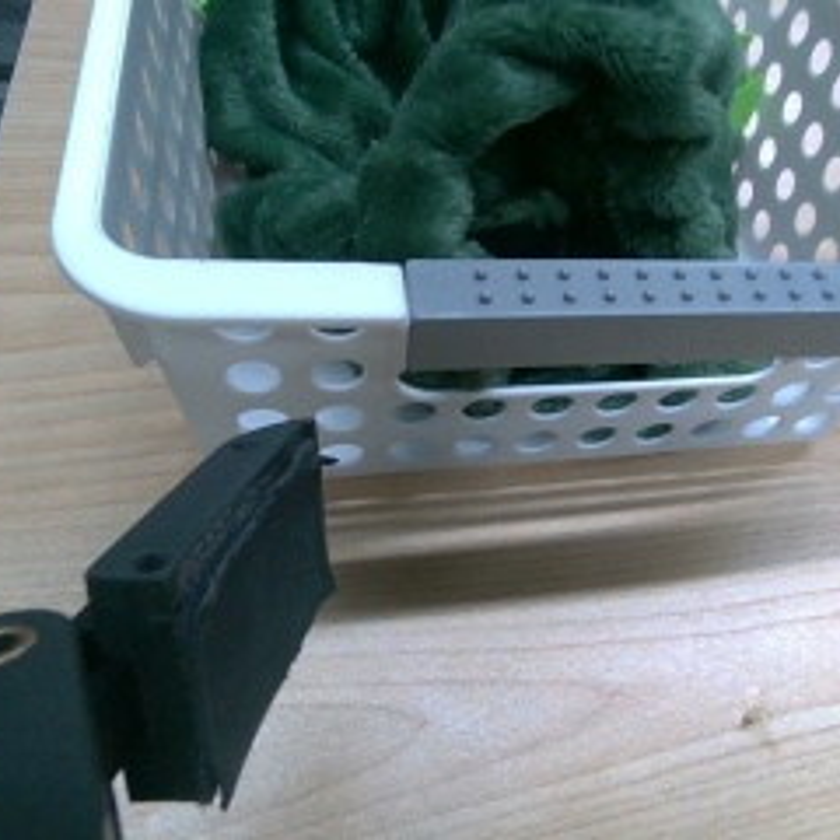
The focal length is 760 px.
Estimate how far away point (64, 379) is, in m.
0.174
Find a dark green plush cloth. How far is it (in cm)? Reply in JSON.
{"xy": [442, 127], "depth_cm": 13.1}
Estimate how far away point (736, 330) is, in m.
0.122
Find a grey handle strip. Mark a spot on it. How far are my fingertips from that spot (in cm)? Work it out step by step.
Where the fingertips would meet: at (591, 463), depth ≈ 11.2 cm
Grey handle strip: at (502, 313), depth ≈ 10.9 cm
Ahead = object depth - fingertip depth = 10.9 - 11.2 = -0.3 cm
Right of the fingertips ≈ -1.3 cm
Down from the fingertips ≈ -2.2 cm
Total distance = sqrt(ahead^2 + right^2 + down^2) = sqrt((-0.3)^2 + (-1.3)^2 + (-2.2)^2) = 2.6 cm
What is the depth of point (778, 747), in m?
0.156
